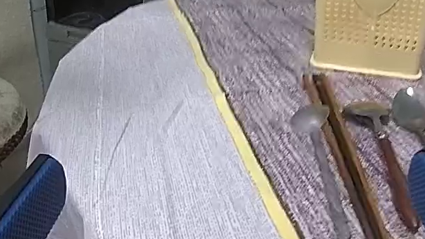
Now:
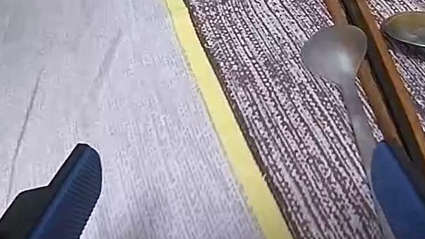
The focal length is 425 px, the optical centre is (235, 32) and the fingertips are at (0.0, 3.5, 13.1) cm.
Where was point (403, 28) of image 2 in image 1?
[354, 108]
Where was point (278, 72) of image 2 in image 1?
[276, 127]
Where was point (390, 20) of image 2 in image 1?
[348, 106]
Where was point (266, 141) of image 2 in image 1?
[265, 155]
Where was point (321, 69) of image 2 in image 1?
[301, 126]
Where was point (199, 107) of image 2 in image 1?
[228, 138]
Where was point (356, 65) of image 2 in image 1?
[321, 123]
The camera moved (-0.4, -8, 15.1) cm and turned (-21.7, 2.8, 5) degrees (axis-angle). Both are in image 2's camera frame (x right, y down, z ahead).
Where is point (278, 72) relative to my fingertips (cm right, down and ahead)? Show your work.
Same point in image 1: (276, 127)
Lens distortion: small
Corrected for the turn = (276, 127) rotated by (21.7, -2.8, -5) degrees = (256, -39)
Shift in y = -39 - 72 = -111 px
Pixels from centre = -39 - 32 = -71 px
Depth = (focal length * move down - pixels from centre * move ahead) / shift = (425 * (-8) - (-71) * 15.1) / (-111) = (-3400 - (-1072.1)) / (-111) = -2327.9 / (-111) = 21.0 cm
Right of the camera = (x - centre x) * depth / focal length = (278 - 235) * 21.0 / 425 = 2.1 cm
Down from the camera = (y - centre y) * depth / focal length = (72 - 32) * 21.0 / 425 = 2.0 cm
From the fingertips = (right, down, depth) - fingertips = (2.1, 2.0, 21.0) - (0.0, 3.5, 13.1) = (2.1, -1.5, 7.9) cm
If I closed now, would that point be between the fingertips? no
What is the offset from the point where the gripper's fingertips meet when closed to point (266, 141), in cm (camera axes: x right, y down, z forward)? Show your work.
Same point in image 1: (265, 155)
Lens distortion: small
Corrected for the turn = (265, 155) rotated by (21.7, -2.8, -5) degrees = (247, -11)
Shift in y = -11 - 141 = -152 px
Pixels from centre = -11 - 32 = -43 px
Depth = (focal length * move down - pixels from centre * move ahead) / shift = (425 * (-8) - (-43) * 15.1) / (-152) = (-3400 - (-649.3)) / (-152) = -2750.7 / (-152) = 18.1 cm
Right of the camera ~ 1.3 cm
Down from the camera ~ 4.8 cm
From the fingertips = (right, down, depth) - fingertips = (1.3, 4.8, 18.1) - (0.0, 3.5, 13.1) = (1.3, 1.3, 5.0) cm
If I closed now, would that point be between the fingertips? no
